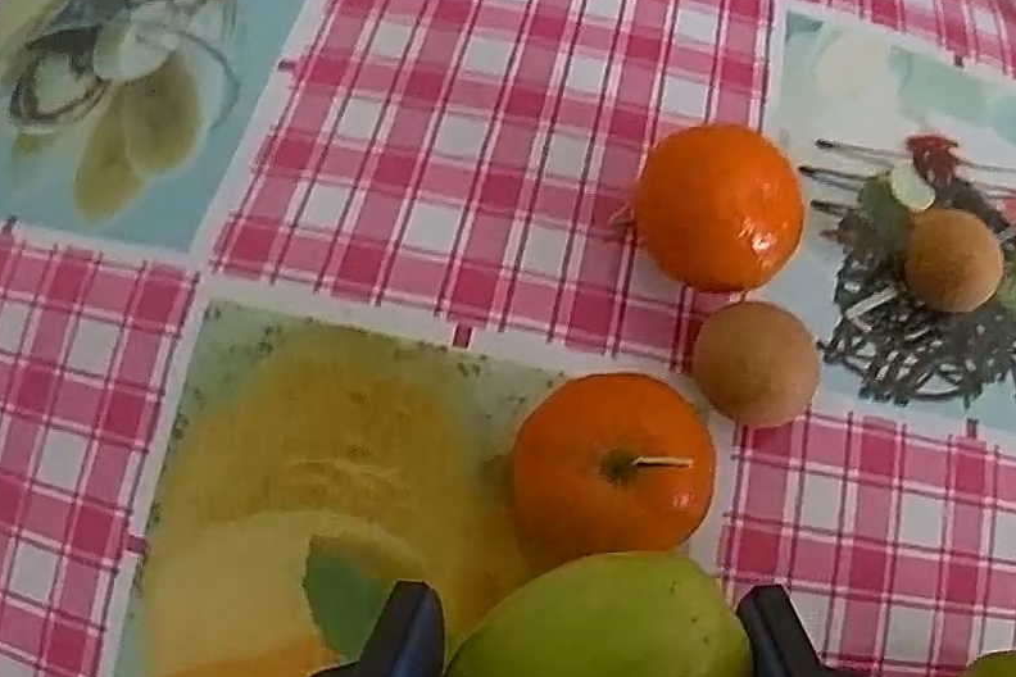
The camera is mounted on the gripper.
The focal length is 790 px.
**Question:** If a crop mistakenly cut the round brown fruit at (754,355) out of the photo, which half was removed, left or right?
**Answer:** Right

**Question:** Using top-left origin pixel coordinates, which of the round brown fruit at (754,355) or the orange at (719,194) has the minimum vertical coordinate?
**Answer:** The orange

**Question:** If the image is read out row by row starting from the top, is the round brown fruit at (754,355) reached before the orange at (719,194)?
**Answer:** No

